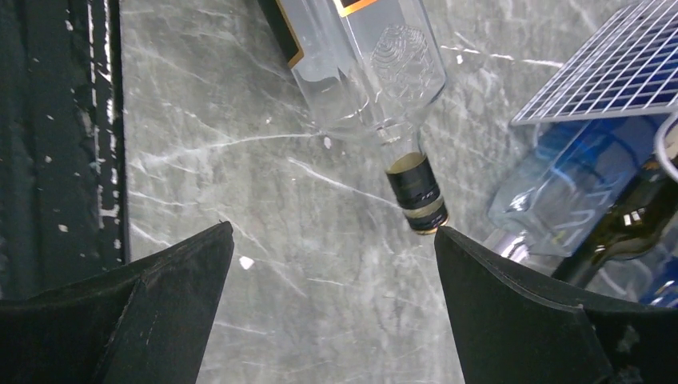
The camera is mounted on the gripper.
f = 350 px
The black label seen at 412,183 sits 3.2 inches from the gripper's fingertips.
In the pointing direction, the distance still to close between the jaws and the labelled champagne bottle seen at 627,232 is 3.6 inches.
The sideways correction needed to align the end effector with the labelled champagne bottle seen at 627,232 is 10.4 inches to the right.
